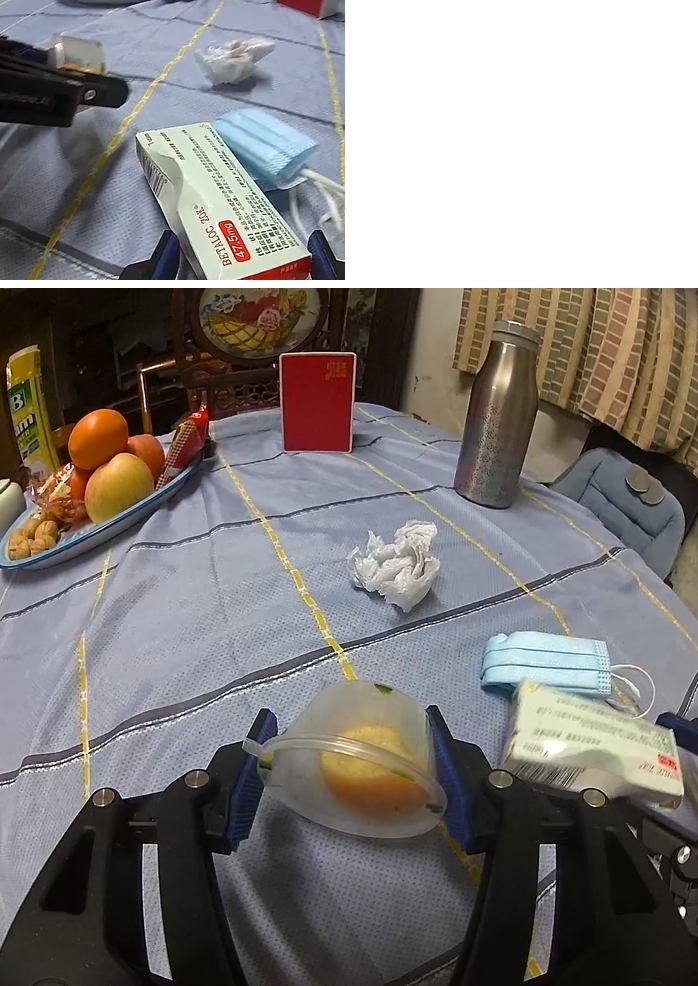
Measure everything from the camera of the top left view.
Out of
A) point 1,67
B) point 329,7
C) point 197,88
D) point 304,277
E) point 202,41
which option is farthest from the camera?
point 329,7

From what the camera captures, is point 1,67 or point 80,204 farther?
point 80,204

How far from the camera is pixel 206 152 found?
0.15 m

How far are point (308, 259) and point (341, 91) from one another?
22.0cm

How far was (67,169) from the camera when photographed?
192 millimetres

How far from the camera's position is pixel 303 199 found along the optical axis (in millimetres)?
169

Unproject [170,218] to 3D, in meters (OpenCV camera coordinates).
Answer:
(-0.001, 0.034, 0.132)

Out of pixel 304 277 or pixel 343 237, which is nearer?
pixel 304 277

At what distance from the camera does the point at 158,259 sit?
0.322 feet

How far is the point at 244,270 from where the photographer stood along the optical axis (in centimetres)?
9.7

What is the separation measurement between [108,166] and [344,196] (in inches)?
5.98

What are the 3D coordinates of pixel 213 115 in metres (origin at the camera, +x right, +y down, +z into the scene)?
(0.031, -0.019, 0.233)

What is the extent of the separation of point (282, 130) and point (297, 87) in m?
0.12

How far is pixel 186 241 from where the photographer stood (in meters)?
0.11

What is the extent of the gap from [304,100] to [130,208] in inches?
7.02

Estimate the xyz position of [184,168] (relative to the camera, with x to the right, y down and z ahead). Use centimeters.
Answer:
(0.5, 1.3, 13.7)

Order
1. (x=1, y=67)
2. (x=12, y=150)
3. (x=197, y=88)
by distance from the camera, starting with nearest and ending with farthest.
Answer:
(x=1, y=67), (x=12, y=150), (x=197, y=88)

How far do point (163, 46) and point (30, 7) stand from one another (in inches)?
12.89

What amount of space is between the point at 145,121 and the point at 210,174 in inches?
4.11

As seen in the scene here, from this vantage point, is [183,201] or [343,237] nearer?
[183,201]

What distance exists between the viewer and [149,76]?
279 mm

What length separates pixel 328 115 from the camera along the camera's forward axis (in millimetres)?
234

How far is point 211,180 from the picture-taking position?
0.13 meters
